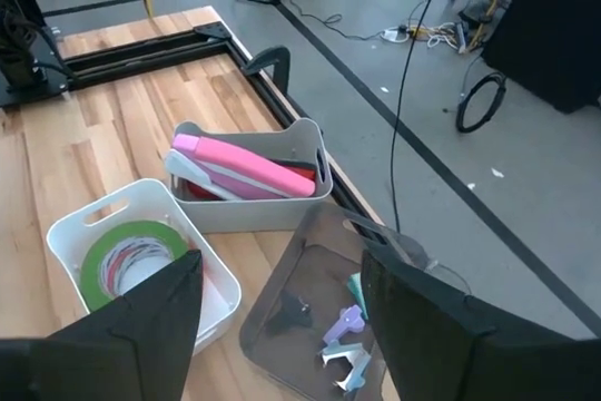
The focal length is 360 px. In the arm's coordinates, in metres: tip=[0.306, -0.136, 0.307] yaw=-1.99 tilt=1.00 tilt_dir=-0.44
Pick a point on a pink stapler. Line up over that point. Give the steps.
Pink stapler: at (244, 167)
Going straight down, the gripper lands: below the picture
Offset right in the picture: about -0.016 m
Offset up in the picture: about 0.232 m
Picture right, in the arm's axes = (cos(yaw), sin(yaw)) = (cos(-1.99), sin(-1.99)) = (-0.407, -0.913)
Picture up, in the arm's axes = (-sin(yaw), cos(yaw)) = (0.913, -0.407)
Move = offset right * picture right + offset up * picture up = -0.016 * (-0.407, -0.913) + 0.232 * (0.913, -0.407) = (0.218, -0.080) m
Goal = tip + move = (0.306, -0.136) + (0.218, -0.080) = (0.524, -0.216) m
Distance to move = sqrt(0.218^2 + (-0.080)^2) = 0.232 m
Already lined up (within 0.02 m)? 0.232 >= 0.02, so no
